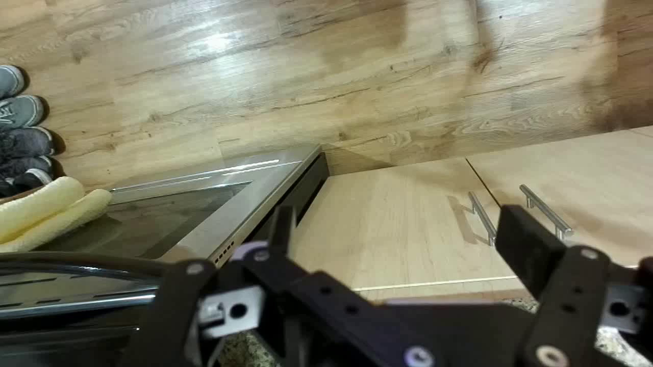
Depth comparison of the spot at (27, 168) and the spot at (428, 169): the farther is the spot at (27, 168).
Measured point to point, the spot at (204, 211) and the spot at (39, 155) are 109 cm apart.
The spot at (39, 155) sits 143 cm from the camera.
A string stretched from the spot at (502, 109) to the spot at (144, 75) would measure 116 cm.
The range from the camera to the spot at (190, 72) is 125 cm.
